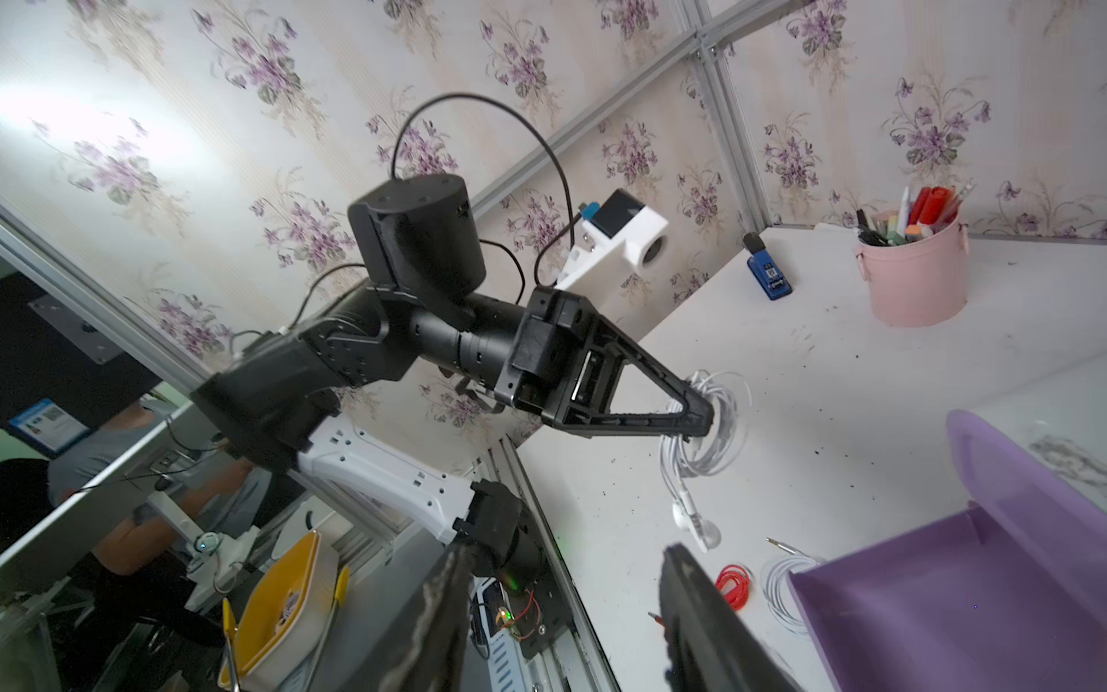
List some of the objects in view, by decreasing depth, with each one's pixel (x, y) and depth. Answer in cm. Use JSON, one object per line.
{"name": "yellow plastic bin", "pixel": [283, 620], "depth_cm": 71.6}
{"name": "pink pen holder", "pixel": [923, 282], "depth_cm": 45.4}
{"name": "red marker", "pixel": [937, 200], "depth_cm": 43.3}
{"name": "red cable", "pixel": [733, 582], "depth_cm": 39.5}
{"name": "white cable", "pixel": [775, 574], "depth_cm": 38.0}

